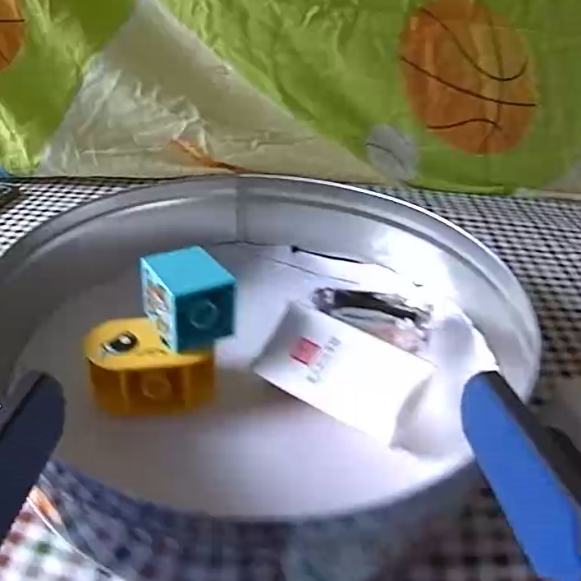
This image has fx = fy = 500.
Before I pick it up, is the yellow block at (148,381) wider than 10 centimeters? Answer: no
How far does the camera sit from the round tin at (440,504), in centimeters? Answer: about 13.3 centimeters
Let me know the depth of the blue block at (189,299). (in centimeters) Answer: about 21.5 centimeters
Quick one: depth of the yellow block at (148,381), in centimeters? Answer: about 21.6 centimeters
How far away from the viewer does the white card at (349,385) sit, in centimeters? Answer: about 20.7 centimeters
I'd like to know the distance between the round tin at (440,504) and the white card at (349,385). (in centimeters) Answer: about 7.9 centimeters
